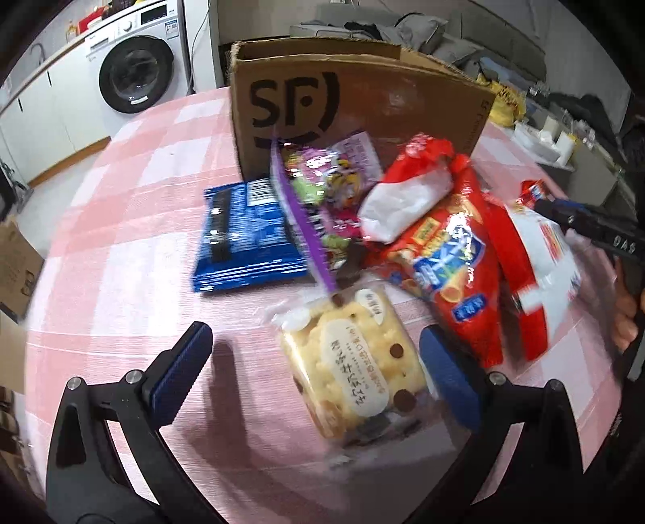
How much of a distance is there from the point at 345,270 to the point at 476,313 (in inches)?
4.09

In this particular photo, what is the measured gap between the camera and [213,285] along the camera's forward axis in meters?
0.172

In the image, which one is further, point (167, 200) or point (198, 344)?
point (167, 200)

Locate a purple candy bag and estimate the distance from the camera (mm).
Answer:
(322, 189), 167 mm

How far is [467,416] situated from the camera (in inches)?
2.37

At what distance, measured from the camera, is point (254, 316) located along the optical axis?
171 millimetres

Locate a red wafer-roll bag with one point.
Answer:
[455,246]

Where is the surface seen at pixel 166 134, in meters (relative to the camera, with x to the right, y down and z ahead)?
(-0.273, -0.217, 0.354)

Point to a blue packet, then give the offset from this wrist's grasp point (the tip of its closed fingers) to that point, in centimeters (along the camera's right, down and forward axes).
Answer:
[246, 238], offset (-5.1, -4.6, 4.5)

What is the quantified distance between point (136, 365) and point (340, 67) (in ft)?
0.908

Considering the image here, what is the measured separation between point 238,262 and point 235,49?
0.237 metres

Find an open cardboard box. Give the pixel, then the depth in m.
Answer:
[355, 108], 0.183 m

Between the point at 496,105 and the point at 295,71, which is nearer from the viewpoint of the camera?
the point at 295,71

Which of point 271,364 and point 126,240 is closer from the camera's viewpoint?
point 271,364

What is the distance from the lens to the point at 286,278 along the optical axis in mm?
190

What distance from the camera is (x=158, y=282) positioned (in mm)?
186

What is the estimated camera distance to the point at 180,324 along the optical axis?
166 millimetres

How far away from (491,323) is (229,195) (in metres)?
0.215

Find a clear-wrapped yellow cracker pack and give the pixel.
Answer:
(355, 370)

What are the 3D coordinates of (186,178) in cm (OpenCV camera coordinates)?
(-16.3, -9.3, 27.0)

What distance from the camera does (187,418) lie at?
0.122 meters

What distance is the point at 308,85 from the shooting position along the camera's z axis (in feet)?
0.521
